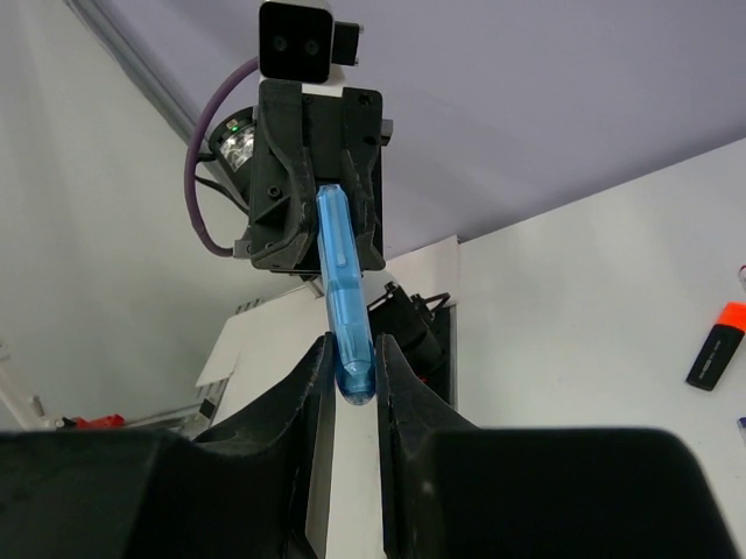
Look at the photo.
Question: The blue pen located at [345, 309]: how wide?
Answer: 0.5 inches

